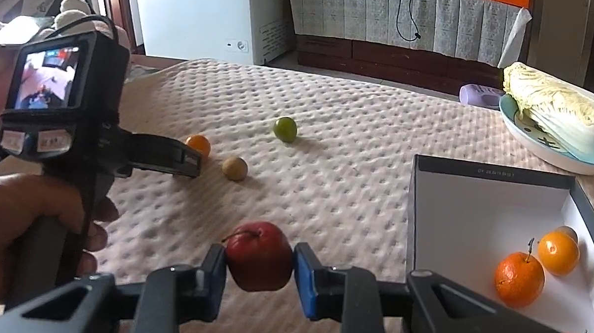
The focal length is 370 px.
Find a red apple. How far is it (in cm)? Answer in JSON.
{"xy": [260, 257], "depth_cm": 12.9}
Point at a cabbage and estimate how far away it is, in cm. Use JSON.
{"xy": [564, 116], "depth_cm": 32.7}
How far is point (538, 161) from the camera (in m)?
0.346
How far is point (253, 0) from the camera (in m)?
1.734
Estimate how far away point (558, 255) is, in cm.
20.3
